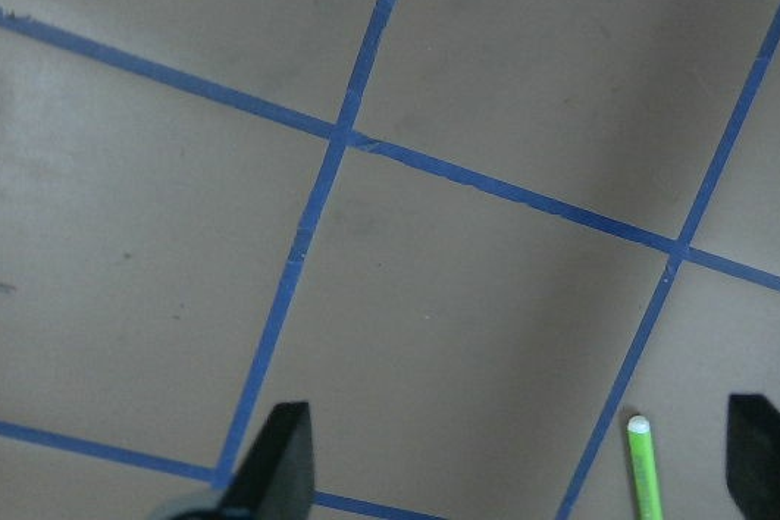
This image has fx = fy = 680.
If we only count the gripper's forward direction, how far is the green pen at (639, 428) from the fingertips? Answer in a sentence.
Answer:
The axial distance from the jaws to the green pen at (639, 428) is 29.7cm.
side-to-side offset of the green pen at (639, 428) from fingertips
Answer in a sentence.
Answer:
Lining my fingers up with the green pen at (639, 428) takes a sideways move of 10.8cm to the right.
